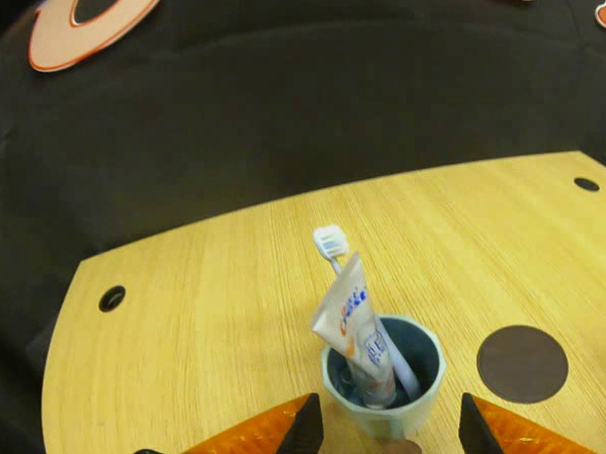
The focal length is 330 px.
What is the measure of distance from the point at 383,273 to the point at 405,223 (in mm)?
102

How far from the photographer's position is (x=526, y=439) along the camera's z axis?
0.068m

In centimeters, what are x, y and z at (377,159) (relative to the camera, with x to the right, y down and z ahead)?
(11.6, -12.7, 50.7)

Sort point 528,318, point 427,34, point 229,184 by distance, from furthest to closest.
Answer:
point 229,184, point 427,34, point 528,318

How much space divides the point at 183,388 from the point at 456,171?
1.787ft

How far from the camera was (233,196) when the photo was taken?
0.522 metres

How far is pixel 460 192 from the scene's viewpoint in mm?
456

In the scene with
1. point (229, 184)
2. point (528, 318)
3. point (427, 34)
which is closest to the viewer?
point (528, 318)

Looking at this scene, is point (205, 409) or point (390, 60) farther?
point (390, 60)

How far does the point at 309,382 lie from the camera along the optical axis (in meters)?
0.277

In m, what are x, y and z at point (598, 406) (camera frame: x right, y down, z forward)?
(0.258, 0.187, 0.156)

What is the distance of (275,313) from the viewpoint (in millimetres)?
362

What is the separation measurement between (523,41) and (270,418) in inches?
23.33

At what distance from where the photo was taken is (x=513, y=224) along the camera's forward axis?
0.373 metres

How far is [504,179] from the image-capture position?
1.527ft

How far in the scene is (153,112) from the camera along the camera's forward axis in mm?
393

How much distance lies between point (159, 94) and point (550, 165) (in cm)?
69.3

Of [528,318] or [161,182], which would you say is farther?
[161,182]

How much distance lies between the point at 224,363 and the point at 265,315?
8.1 cm

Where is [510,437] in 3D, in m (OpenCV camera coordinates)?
(0.068, 0.085, 0.073)

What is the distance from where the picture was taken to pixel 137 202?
19.29 inches

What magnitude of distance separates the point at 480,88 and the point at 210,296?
0.529m
